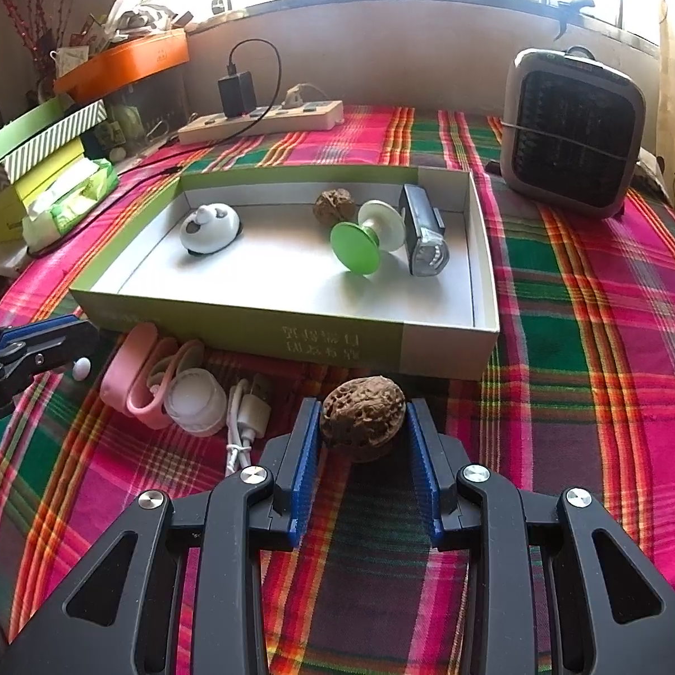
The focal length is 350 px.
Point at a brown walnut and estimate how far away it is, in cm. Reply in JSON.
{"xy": [362, 418], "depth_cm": 10.5}
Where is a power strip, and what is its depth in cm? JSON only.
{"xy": [261, 116], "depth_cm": 39.5}
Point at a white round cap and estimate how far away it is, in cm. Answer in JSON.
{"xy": [194, 400], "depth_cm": 13.2}
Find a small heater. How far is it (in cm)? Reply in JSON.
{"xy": [573, 131], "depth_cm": 19.5}
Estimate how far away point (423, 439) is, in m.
0.095
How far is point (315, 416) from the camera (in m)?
0.109
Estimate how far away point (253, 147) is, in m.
0.381
